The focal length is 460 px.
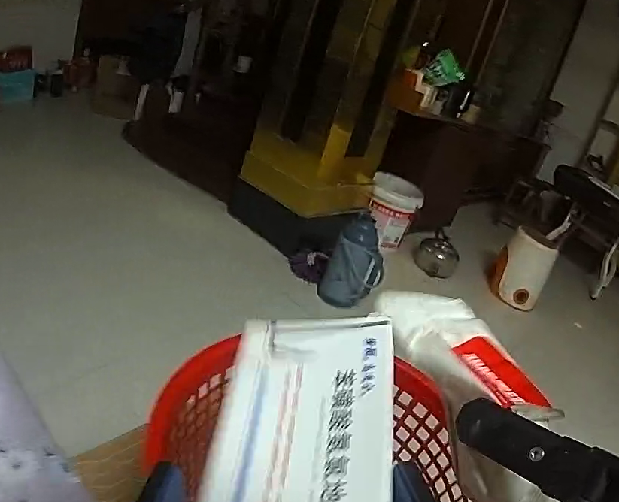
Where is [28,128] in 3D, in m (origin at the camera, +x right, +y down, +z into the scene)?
(-1.967, -0.989, 2.831)

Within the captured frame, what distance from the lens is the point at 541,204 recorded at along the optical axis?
3.609 meters

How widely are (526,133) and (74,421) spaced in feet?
14.641

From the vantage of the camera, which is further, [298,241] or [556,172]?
[556,172]

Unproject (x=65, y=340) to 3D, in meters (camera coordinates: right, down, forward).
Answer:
(-0.763, 0.251, 1.284)

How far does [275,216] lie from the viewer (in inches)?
83.20

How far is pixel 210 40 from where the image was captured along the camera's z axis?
298.1 centimetres

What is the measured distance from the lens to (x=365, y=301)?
1.929 meters

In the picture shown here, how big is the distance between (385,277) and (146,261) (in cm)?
108.3

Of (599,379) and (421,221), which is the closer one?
(599,379)

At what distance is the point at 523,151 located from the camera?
4.025m

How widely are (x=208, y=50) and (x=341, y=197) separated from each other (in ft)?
5.576

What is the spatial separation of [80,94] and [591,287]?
187.92 inches

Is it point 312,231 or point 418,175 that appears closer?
point 312,231

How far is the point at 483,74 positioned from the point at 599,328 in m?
1.796

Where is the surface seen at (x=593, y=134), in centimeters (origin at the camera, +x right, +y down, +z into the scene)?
(292.2, -137.9, 410.5)

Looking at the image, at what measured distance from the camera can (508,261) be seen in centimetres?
239.2

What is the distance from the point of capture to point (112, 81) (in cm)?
321.1

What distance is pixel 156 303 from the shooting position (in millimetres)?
1564

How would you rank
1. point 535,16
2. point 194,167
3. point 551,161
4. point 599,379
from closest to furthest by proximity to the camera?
point 599,379 < point 194,167 < point 535,16 < point 551,161

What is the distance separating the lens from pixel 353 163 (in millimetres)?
2091

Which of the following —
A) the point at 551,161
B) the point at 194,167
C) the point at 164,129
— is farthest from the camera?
the point at 551,161

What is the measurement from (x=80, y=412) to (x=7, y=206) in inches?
52.50
